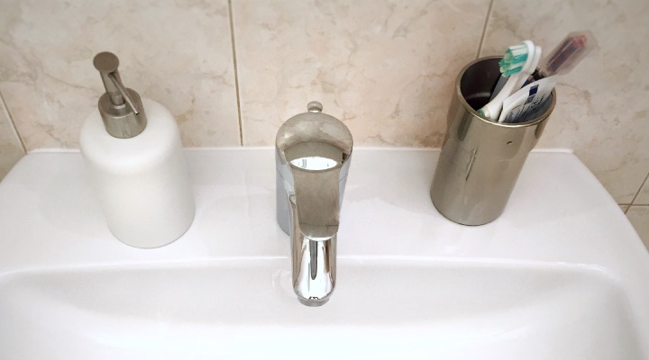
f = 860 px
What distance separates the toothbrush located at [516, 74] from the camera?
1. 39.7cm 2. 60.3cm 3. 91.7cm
2
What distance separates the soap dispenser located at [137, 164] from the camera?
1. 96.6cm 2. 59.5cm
2
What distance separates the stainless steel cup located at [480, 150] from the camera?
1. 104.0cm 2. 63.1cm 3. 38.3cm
2
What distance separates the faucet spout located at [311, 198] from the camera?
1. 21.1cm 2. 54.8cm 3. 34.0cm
2
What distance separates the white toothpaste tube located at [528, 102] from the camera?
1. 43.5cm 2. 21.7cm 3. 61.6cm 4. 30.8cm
3
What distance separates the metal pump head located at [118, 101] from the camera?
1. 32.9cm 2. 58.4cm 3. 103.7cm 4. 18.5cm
2
